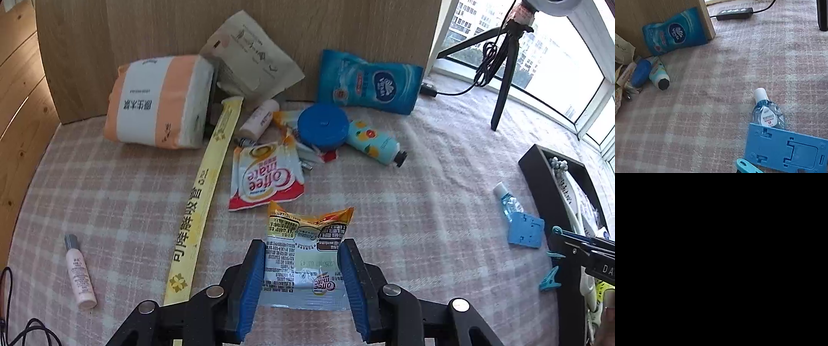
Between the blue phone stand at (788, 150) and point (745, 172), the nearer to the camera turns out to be point (745, 172).
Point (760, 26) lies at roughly 11 inches from the camera.
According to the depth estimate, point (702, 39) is 12 inches from the camera.
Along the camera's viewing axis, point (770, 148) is 6 inches out.
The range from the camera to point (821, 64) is 8 inches.
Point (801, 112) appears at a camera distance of 7 inches.
